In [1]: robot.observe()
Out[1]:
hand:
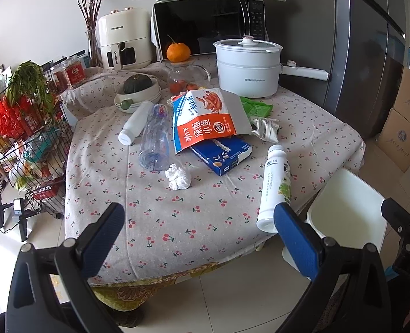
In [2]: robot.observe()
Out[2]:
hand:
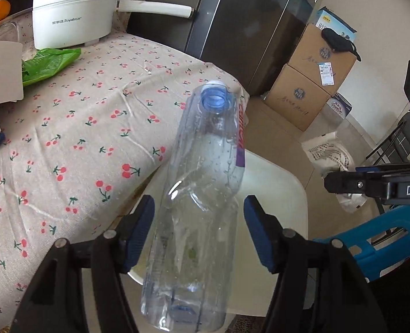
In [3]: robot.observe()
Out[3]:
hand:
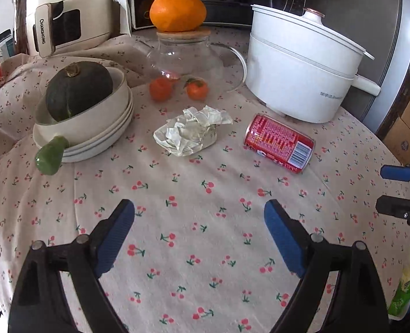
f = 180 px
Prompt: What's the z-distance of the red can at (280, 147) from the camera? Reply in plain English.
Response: Seen from the camera, the red can at (280, 147) lies at a depth of 0.191m.

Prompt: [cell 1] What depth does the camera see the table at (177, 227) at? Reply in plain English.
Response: In camera coordinates, the table at (177, 227) has a depth of 0.257m.

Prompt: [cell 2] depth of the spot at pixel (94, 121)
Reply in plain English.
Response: From the lens, the spot at pixel (94, 121) is about 0.152m away.

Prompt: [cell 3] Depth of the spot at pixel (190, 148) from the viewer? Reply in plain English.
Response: In camera coordinates, the spot at pixel (190, 148) has a depth of 0.205m.

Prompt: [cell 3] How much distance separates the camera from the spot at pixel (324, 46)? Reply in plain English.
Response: The distance from the camera to the spot at pixel (324, 46) is 0.156m.

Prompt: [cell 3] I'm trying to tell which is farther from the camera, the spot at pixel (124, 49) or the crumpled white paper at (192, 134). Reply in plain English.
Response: Given the spot at pixel (124, 49) and the crumpled white paper at (192, 134), the farther one from the lens is the spot at pixel (124, 49).

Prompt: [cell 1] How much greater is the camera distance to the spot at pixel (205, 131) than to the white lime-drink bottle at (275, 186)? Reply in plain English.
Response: The difference in camera distance, the spot at pixel (205, 131) minus the white lime-drink bottle at (275, 186), is 0.088m.

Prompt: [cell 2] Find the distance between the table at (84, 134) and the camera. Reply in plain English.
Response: From the look of it, the table at (84, 134) is 0.139m from the camera.

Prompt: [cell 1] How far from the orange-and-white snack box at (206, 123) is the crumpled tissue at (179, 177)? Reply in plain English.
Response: The straight-line distance between the crumpled tissue at (179, 177) and the orange-and-white snack box at (206, 123) is 0.123m.

